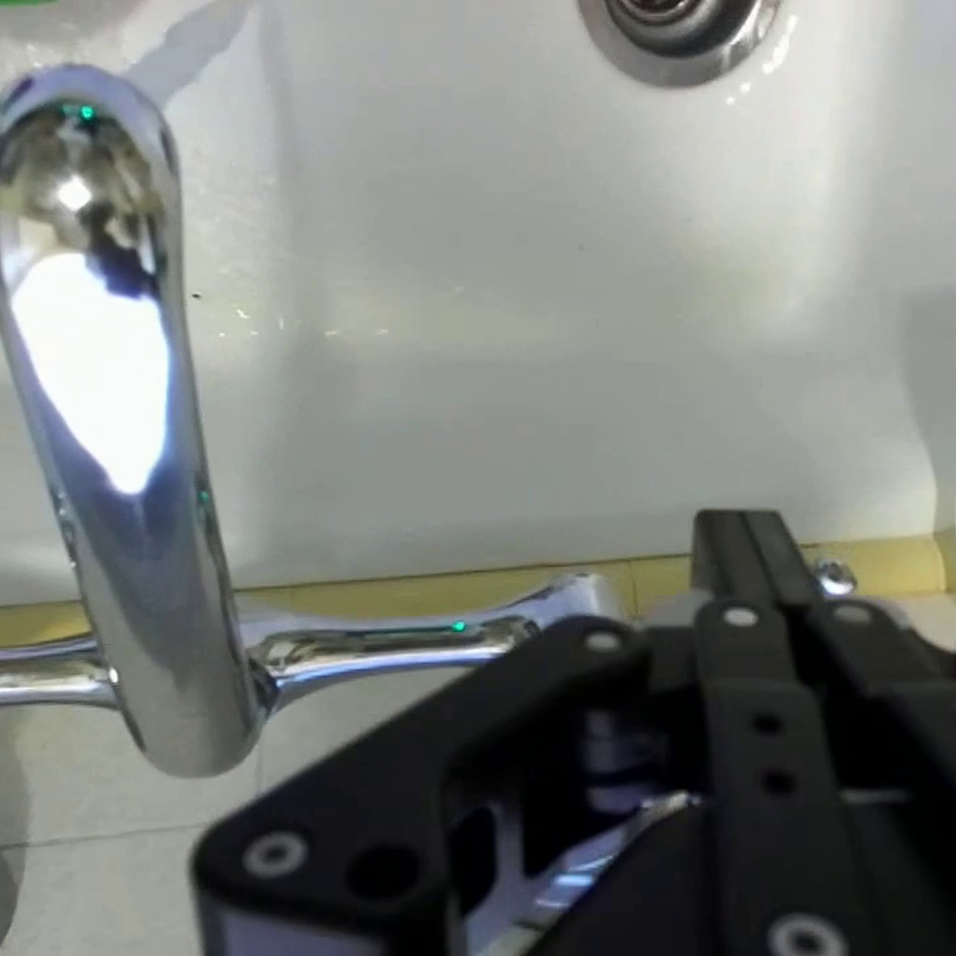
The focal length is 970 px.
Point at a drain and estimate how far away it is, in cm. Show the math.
Position in the image: (675, 41)
Edges: (596, 43), (758, 43)
Apparent size = 758 - 596 = 162 px
Actual size ≈ 8.7 cm
Distance from the camera = focal length × actual size / apparent size = 970 × 8.7 / 162 = 52.1 cm
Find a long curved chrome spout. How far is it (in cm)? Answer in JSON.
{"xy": [79, 194], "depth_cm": 14.7}
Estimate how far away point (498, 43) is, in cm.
49.2
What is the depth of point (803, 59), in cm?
52.4
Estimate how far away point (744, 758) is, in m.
0.093
